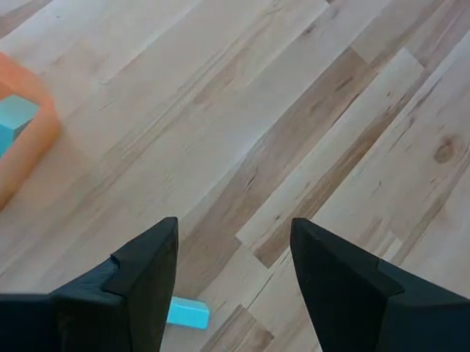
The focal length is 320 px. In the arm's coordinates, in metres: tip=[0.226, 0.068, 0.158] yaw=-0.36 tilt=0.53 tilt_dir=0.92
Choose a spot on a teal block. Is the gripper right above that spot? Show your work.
Teal block: pixel (188, 314)
Going straight down, the gripper lands at: (189, 230)
Offset right in the image ≈ -0.004 m
Offset up in the image ≈ -0.064 m
Image right, in the arm's axes = (cos(yaw), sin(yaw)) = (cos(-0.36), sin(-0.36)) = (0.936, -0.352)
Image up, in the arm's axes = (-sin(yaw), cos(yaw)) = (0.352, 0.936)
Move = offset right · image right + offset up · image up = -0.004 · (0.936, -0.352) + (-0.064) · (0.352, 0.936) = (-0.026, -0.058) m
New position = tip + move = (0.226, 0.068) + (-0.026, -0.058) = (0.200, 0.010) m
Length of the move = √((-0.026)² + (-0.058)²) = 0.064 m
Lined up (within 0.02 m)? 0.064 ≥ 0.02, so no
